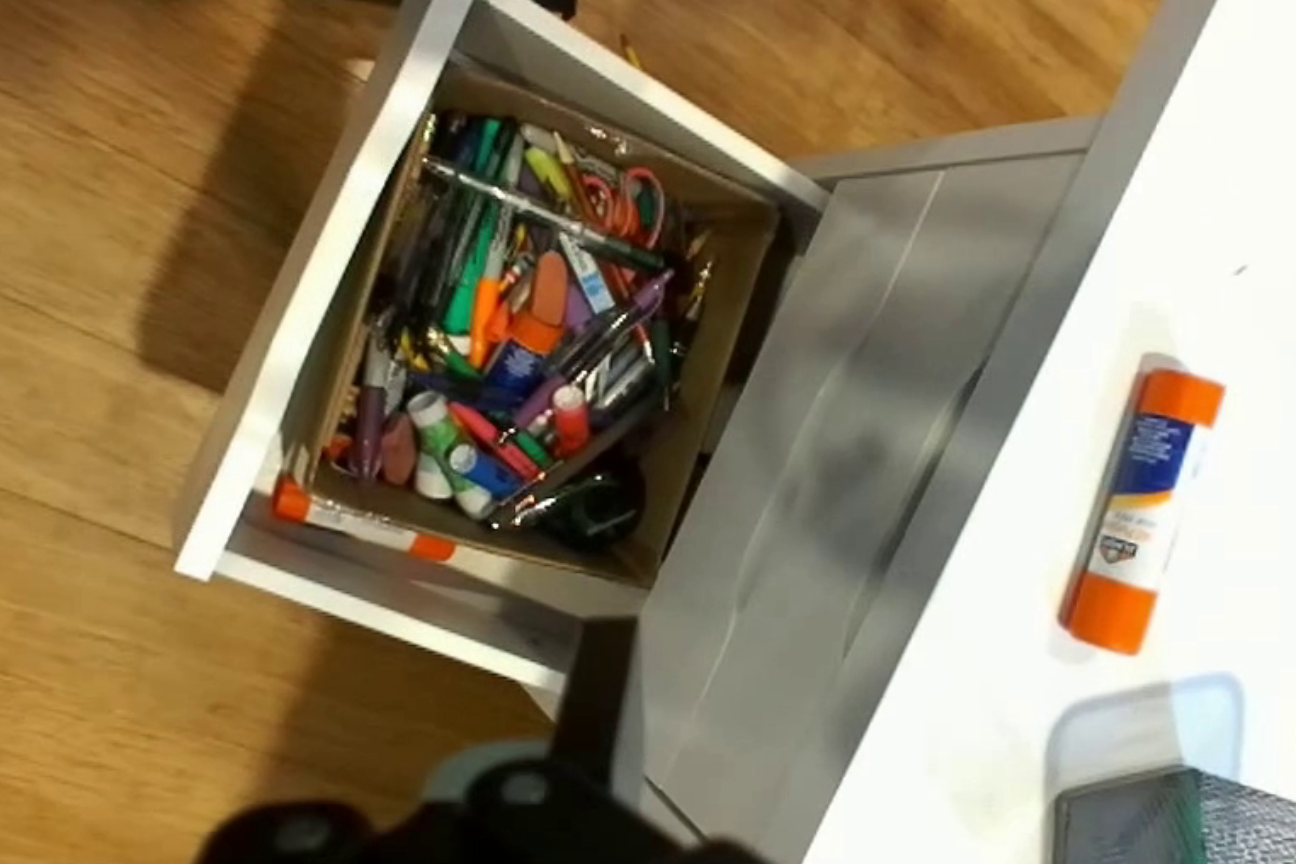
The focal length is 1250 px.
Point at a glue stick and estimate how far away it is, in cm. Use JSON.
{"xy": [1177, 402], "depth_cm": 46.6}
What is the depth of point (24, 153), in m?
0.95
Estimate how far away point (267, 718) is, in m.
1.11
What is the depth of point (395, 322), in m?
0.68
